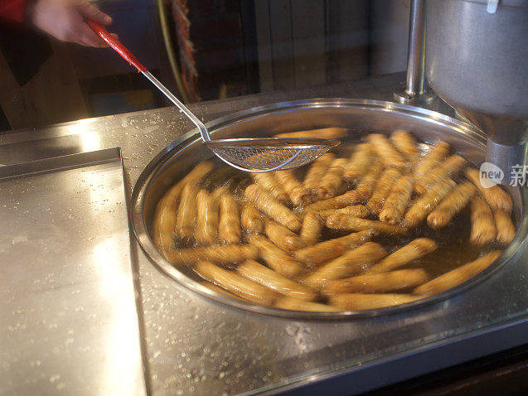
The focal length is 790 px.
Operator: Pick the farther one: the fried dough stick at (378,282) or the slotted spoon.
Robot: The slotted spoon
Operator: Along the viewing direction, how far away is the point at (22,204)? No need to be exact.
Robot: 90cm
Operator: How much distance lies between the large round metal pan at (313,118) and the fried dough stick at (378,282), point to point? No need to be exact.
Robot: 35cm
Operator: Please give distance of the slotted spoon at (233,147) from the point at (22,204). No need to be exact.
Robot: 25cm
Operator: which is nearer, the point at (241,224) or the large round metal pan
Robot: The point at (241,224)
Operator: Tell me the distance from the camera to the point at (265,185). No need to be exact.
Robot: 98cm
